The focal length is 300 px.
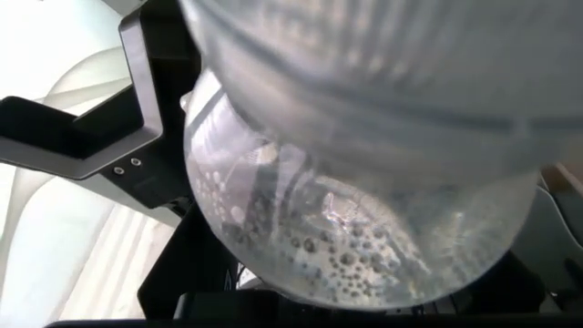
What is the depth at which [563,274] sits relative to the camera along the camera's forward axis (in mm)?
888

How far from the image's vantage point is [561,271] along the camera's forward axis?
0.897 metres

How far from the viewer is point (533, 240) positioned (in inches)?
39.04

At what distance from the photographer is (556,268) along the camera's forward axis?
90.8 centimetres
